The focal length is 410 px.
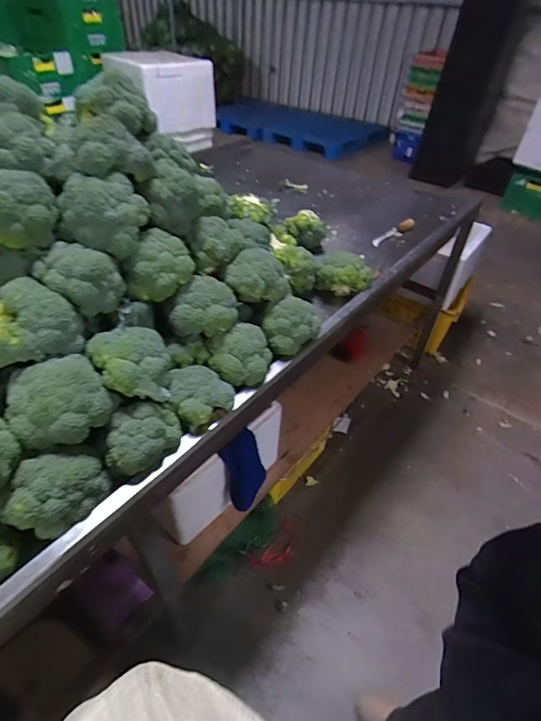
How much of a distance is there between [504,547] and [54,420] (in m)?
0.498

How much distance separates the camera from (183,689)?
14.16 inches

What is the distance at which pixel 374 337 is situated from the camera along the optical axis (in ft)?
4.803

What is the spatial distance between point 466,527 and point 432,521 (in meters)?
0.103

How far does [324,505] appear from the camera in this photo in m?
1.439

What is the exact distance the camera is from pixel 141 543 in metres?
0.686

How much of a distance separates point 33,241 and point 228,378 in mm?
350

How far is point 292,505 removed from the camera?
1.430m

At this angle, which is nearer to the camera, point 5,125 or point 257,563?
point 5,125

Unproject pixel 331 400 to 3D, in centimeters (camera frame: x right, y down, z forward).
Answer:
(18.9, 12.3, 126.8)

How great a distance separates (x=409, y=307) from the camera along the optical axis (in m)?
2.063

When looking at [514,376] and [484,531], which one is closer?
[484,531]

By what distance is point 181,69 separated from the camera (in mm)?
2254

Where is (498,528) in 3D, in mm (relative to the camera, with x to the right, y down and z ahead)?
(753, 556, 1358)

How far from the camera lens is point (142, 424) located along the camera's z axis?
589 mm

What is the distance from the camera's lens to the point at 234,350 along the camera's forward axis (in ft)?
2.318

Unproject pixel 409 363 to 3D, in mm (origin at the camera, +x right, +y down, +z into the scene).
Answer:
(702, 14, 2079)

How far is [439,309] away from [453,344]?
295mm

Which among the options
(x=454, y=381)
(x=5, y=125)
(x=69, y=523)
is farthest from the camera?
(x=454, y=381)

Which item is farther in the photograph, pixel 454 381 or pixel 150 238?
pixel 454 381

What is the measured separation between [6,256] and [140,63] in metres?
2.089

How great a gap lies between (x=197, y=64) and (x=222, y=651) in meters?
2.686

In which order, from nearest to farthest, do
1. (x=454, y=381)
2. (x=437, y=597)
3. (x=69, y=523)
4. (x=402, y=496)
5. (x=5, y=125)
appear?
(x=69, y=523) → (x=5, y=125) → (x=437, y=597) → (x=402, y=496) → (x=454, y=381)
